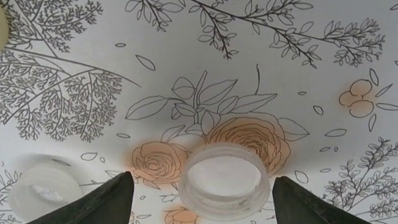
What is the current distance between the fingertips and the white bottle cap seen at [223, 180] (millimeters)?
14 mm

